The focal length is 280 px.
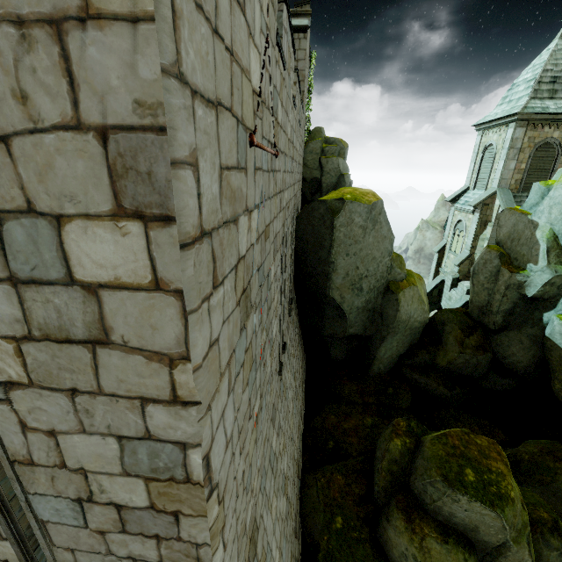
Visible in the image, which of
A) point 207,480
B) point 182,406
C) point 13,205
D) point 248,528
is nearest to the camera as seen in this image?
point 13,205

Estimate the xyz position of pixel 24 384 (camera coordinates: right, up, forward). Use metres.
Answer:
(-1.61, -0.65, 1.76)

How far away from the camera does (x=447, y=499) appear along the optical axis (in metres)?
6.47

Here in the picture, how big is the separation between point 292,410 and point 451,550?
15.8ft

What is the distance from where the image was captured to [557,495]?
8375mm

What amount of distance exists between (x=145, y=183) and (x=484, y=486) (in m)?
9.00

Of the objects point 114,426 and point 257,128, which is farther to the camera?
point 257,128

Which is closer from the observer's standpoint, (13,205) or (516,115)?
(13,205)

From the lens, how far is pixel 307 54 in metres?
12.6

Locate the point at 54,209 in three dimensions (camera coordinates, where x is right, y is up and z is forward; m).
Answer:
(-1.06, 0.34, 1.32)

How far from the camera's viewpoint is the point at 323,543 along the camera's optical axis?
725 centimetres

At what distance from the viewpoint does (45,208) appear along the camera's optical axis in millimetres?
1313

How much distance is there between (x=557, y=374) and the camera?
1059 cm

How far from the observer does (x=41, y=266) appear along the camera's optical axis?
4.67ft

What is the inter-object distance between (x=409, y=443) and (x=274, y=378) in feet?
16.4

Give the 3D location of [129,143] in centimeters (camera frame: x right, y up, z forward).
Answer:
(-63, 57, 117)

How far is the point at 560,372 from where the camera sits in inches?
412

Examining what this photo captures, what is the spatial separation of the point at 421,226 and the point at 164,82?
86.8 m

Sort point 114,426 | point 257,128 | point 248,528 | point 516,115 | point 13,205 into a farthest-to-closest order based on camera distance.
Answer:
point 516,115 → point 248,528 → point 257,128 → point 114,426 → point 13,205

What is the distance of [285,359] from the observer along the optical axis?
28.9 feet

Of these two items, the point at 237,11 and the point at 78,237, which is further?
the point at 237,11

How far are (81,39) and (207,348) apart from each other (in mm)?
1530

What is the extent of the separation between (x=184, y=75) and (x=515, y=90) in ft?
97.4
